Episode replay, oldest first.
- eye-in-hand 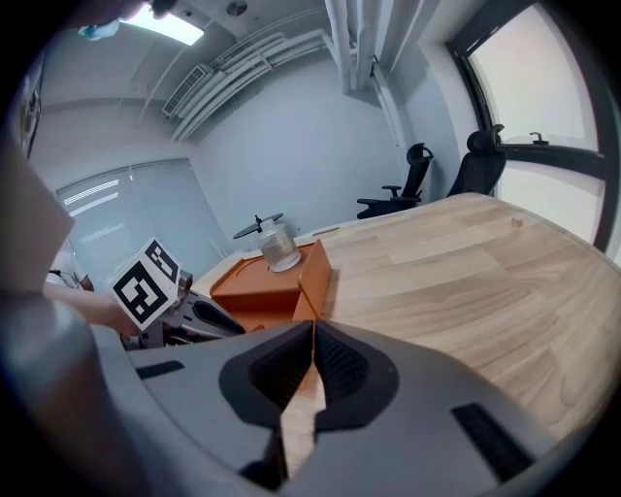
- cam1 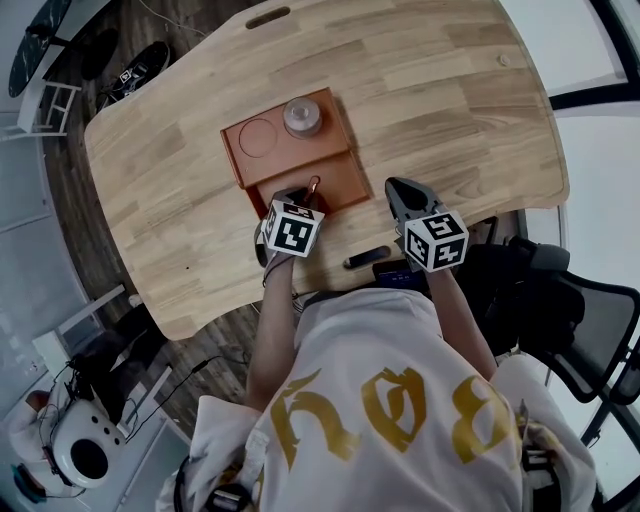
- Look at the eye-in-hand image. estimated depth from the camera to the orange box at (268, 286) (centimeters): 23.7
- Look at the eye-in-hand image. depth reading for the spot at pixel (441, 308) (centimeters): 15.4
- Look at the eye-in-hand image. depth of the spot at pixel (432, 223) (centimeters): 34.4
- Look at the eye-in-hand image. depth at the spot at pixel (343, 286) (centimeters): 27.4
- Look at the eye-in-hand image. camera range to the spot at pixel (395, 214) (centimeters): 49.9
